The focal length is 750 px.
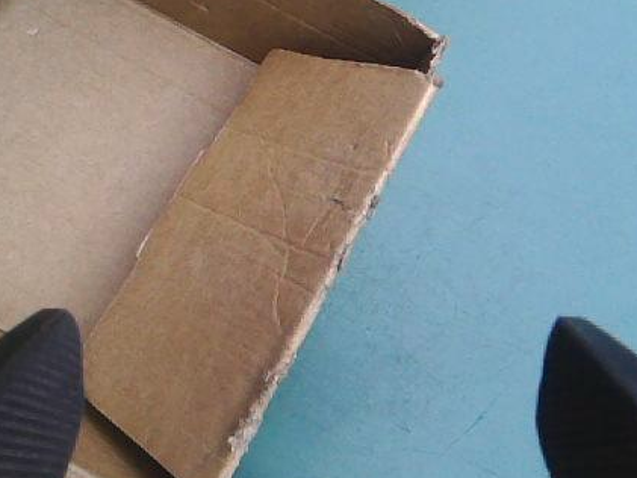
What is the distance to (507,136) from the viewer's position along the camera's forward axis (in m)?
0.404

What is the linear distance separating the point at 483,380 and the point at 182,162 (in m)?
0.188

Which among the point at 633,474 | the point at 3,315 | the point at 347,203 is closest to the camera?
the point at 633,474

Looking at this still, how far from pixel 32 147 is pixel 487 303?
24.4 cm

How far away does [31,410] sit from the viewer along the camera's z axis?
0.340ft

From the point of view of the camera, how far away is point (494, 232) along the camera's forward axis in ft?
1.305

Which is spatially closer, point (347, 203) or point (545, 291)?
point (347, 203)

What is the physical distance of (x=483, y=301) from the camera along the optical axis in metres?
0.393

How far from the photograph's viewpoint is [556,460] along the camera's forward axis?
0.120 meters

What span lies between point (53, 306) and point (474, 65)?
0.828 ft

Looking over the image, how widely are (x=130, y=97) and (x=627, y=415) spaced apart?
12.86 inches

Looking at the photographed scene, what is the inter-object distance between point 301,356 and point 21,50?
0.210 meters

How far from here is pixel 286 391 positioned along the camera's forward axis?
14.86 inches

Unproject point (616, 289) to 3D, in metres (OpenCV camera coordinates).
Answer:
(0.156, 0.026, 0.401)

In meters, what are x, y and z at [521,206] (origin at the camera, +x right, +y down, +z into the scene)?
(0.108, -0.018, 0.401)

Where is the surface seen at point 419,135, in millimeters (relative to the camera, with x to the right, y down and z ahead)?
(55, -56, 400)

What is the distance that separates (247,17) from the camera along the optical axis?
0.340m

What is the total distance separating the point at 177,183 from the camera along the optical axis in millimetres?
370

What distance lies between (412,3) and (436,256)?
0.462 feet

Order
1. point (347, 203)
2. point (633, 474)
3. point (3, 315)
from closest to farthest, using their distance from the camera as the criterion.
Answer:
1. point (633, 474)
2. point (347, 203)
3. point (3, 315)

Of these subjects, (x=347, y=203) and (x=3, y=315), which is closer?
(x=347, y=203)

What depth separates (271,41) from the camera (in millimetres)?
352

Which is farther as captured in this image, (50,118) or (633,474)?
(50,118)
